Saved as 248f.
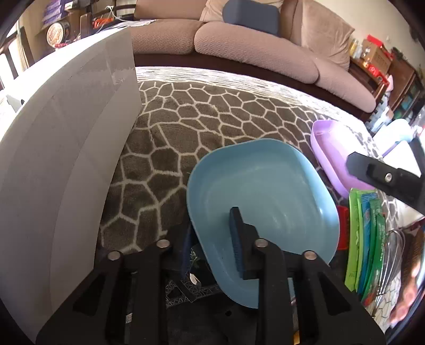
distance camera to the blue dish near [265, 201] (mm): 133
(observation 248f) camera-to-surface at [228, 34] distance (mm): 546
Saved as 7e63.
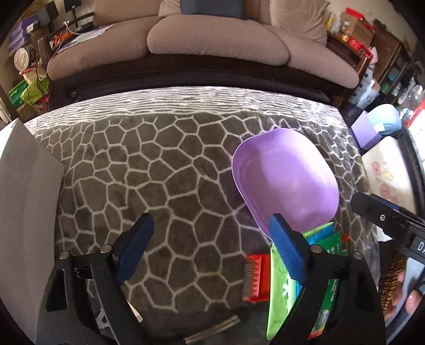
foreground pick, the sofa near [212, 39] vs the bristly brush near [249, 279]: bristly brush
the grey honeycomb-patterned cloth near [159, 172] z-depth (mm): 174
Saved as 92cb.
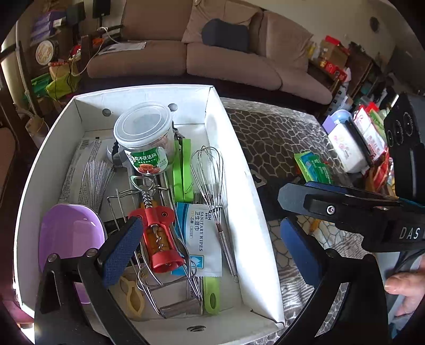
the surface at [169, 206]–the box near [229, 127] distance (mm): 148
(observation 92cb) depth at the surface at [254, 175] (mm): 333
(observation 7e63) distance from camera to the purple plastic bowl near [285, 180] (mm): 185
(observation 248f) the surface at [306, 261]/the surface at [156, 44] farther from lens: surface at [156, 44]
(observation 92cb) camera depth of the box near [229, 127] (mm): 232
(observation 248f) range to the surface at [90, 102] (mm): 73
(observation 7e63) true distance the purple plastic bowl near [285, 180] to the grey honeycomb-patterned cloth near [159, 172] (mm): 147
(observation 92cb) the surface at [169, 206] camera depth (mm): 241
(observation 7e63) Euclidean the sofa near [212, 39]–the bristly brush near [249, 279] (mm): 727
